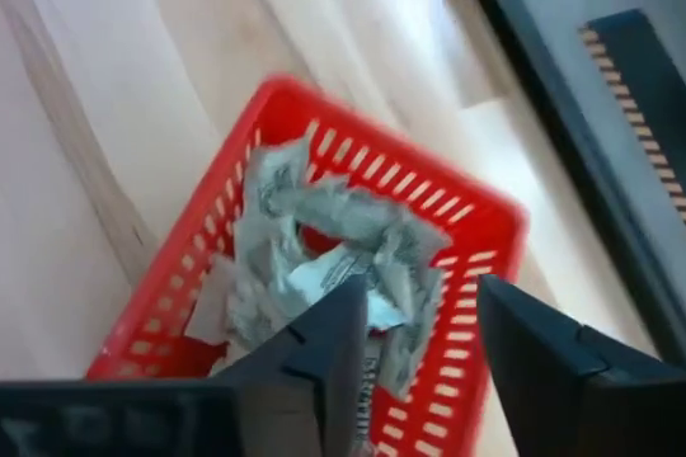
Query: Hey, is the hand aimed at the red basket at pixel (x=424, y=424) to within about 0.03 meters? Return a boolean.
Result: False
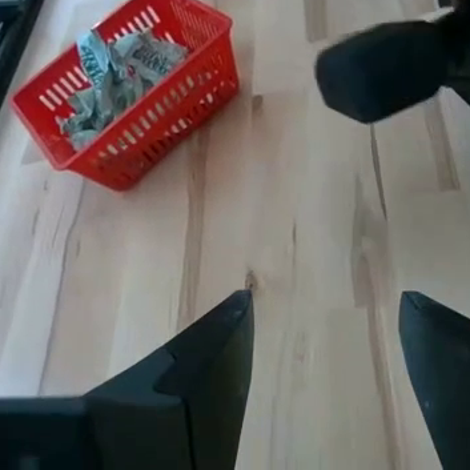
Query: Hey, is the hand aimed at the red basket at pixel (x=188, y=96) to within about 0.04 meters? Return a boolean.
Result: False
